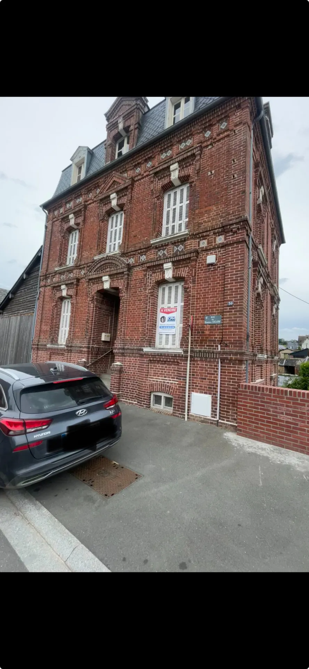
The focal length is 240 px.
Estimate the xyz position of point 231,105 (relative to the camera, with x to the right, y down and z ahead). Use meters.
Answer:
(2.03, -6.01, 6.20)

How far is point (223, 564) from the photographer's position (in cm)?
202

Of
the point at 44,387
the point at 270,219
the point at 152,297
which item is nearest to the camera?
the point at 44,387

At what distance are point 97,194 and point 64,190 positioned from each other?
238 centimetres

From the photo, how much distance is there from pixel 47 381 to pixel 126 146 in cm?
1009

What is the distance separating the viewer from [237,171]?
6.02 metres

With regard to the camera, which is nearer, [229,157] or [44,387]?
[44,387]

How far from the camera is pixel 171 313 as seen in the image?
273 inches

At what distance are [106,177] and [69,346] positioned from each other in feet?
22.3

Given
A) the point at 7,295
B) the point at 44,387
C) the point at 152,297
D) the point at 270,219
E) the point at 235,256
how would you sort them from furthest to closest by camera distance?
the point at 7,295 → the point at 270,219 → the point at 152,297 → the point at 235,256 → the point at 44,387

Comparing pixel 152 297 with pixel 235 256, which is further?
pixel 152 297

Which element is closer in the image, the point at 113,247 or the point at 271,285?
the point at 113,247

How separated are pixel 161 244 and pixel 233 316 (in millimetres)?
3196

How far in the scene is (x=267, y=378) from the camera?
908 cm

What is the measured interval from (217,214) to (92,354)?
635 centimetres

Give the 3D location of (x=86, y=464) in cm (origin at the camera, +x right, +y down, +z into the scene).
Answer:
(-107, 205, 371)

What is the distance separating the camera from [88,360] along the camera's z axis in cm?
898

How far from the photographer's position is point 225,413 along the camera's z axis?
17.9ft

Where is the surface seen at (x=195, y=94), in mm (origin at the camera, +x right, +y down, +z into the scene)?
(455, -2642, 2594)

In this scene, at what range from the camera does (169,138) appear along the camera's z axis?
7.33 meters

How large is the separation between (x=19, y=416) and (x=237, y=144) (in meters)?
7.71

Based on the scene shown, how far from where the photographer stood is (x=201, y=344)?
19.7 feet

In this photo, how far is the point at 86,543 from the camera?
223cm
